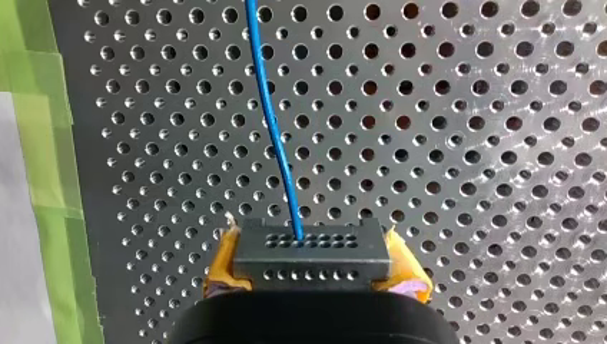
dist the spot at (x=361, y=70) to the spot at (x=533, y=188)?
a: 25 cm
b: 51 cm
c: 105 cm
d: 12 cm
d: 12 cm
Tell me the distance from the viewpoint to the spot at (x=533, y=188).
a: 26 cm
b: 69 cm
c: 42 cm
a: 26 cm
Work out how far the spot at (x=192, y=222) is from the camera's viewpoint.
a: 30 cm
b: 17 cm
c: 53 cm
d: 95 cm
a: 30 cm
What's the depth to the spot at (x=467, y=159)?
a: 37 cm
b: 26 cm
b: 26 cm
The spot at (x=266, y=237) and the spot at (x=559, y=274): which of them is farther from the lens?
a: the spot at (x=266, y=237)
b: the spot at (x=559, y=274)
b: the spot at (x=559, y=274)
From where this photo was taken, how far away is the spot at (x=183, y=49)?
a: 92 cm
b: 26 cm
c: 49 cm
b: 26 cm
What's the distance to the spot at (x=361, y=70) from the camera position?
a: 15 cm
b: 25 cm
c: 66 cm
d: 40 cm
b: 25 cm
